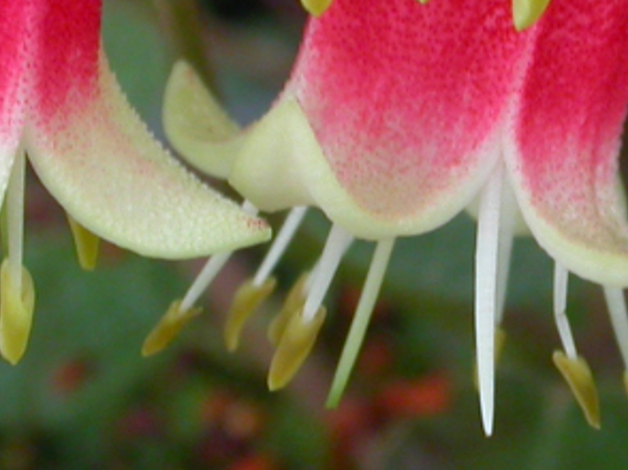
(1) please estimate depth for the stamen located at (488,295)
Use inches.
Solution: 4.8
